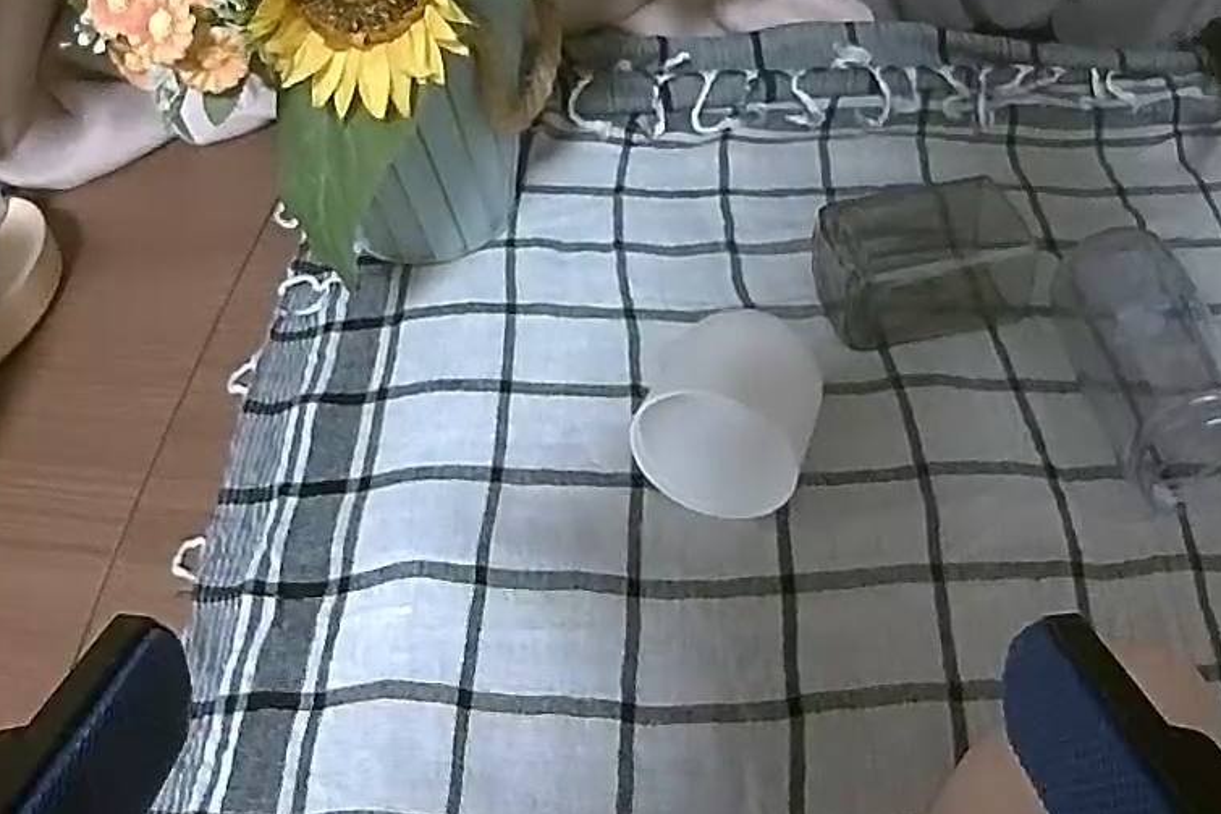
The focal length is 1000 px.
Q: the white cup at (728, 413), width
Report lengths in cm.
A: 6.4
